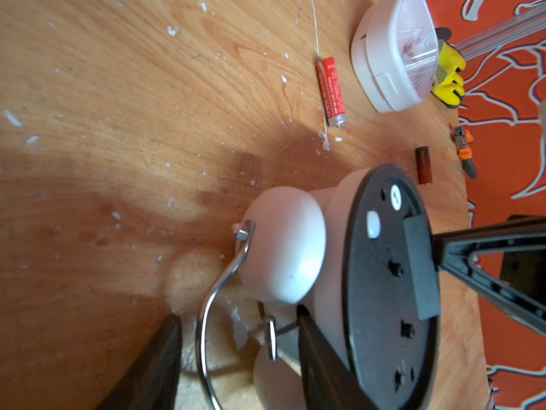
Question: Relative to the claw's center line in the wrist camera, how far up or down is the red battery seen at (328, 76)?
Answer: Looks like 0.087 metres up.

Question: Are the gripper fingertips closer than 0.21 metres to the small brown cylinder? (yes/no)
Answer: No

Question: gripper has to go left to reach the red battery seen at (328, 76)? (yes/no)
Answer: No

Question: How far does the TCP still need to travel forward to reach the level of the red battery seen at (328, 76)?
Answer: Approximately 0.135 metres.

